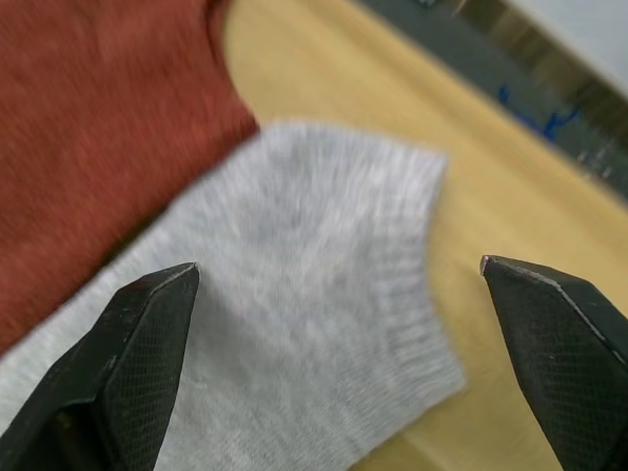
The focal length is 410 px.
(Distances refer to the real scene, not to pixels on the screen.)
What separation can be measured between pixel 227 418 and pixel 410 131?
9.8cm

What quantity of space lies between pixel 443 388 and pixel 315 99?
0.091m

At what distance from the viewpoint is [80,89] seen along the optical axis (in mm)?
122

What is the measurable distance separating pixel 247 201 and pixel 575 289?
0.252 ft

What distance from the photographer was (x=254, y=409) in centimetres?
9.8

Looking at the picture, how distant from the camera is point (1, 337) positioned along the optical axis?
10.0 cm

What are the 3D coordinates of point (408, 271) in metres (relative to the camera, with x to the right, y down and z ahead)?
(0.024, 0.009, 0.105)

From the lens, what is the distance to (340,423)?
0.097m

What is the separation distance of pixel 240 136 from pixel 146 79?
36 millimetres

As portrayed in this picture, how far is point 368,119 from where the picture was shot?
0.425 feet

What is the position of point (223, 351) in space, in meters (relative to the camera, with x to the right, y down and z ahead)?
(-0.022, 0.028, 0.100)

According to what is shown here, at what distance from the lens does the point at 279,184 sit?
0.112 metres

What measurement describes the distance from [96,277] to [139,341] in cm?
4.7

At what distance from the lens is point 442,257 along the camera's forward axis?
11.6cm

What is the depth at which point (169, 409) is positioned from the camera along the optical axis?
8.0cm

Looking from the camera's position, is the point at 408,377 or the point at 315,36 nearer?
the point at 408,377

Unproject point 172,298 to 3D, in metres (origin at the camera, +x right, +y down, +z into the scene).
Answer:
(-0.029, 0.013, 0.083)

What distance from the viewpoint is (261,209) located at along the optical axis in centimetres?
10.9

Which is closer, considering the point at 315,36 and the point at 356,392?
the point at 356,392

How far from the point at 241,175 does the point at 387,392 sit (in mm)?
67
